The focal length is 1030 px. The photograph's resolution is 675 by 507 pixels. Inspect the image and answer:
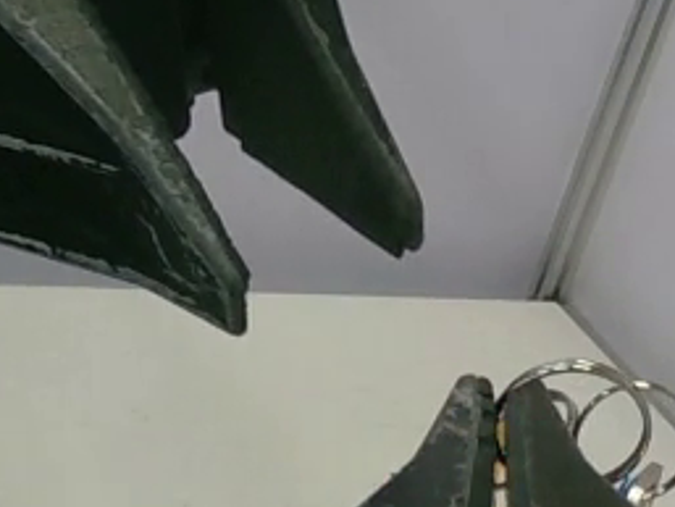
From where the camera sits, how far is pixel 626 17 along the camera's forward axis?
3.116 feet

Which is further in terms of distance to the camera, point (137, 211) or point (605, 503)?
point (137, 211)

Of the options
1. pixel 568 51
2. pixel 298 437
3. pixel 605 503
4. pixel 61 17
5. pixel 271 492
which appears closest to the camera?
pixel 605 503

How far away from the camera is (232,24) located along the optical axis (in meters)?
0.236

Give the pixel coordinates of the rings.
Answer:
(613, 418)

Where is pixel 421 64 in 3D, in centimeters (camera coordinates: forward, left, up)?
(90.6, -7.6, 16.6)

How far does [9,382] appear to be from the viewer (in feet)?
2.339

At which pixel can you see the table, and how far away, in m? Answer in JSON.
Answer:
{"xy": [64, 432], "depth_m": 0.678}

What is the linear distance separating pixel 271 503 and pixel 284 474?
32mm

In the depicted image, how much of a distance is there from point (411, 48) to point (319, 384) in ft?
1.004

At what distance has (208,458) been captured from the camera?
0.686m

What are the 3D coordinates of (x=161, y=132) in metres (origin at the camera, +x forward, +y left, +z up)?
(0.192, 0.031, 0.022)

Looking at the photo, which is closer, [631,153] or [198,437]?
[198,437]

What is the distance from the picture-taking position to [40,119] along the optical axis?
21.2cm

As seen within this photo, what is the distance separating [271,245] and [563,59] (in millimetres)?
323

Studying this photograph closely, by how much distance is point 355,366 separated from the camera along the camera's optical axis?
0.827 metres

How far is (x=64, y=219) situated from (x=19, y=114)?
0.89 inches

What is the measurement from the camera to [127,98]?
0.191 meters

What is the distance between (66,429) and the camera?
68.1 centimetres
